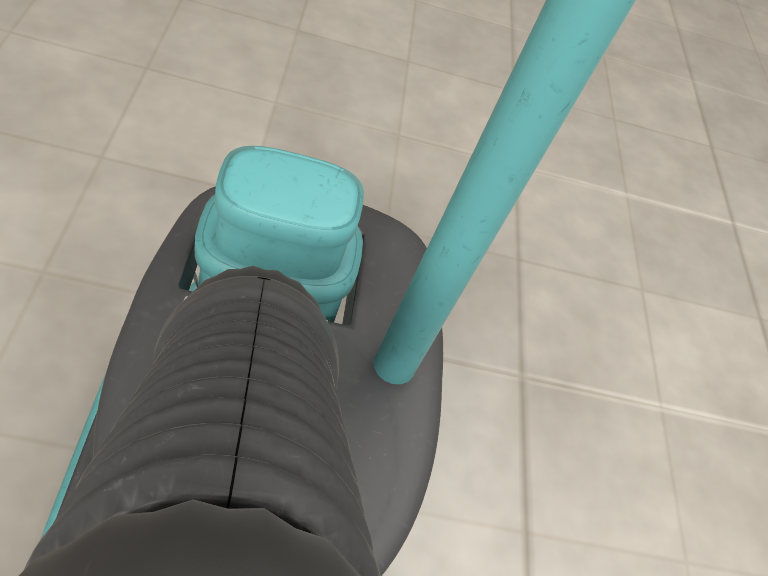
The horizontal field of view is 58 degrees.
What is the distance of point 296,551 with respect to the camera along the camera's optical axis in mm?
146

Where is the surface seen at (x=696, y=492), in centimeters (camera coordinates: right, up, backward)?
(58.4, -38.2, -129.5)

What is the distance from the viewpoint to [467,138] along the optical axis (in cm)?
172.4

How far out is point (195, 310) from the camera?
395 millimetres

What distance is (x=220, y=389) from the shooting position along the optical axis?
0.801 feet

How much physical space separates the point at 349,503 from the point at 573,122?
5.968 ft

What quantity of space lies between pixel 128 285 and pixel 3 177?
1.114 feet

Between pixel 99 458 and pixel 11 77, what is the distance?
4.959 feet

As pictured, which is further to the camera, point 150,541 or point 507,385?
point 507,385

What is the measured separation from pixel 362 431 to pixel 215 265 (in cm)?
24.3

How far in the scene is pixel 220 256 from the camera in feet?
2.526

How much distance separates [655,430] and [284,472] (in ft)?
4.311

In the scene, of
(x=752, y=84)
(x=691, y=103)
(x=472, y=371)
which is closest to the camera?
(x=472, y=371)

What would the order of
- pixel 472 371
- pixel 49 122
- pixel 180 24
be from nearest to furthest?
pixel 472 371
pixel 49 122
pixel 180 24

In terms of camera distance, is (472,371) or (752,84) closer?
(472,371)

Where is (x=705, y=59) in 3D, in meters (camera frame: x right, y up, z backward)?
(1.049, 0.745, -2.259)

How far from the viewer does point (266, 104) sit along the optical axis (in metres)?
1.614

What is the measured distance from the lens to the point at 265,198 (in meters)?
0.713

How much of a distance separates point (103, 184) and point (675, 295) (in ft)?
4.132

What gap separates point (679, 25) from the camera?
2350 mm

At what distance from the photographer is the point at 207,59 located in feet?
5.423

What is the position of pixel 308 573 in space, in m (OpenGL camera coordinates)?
(-0.015, -0.058, -0.141)

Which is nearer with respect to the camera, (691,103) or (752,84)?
(691,103)
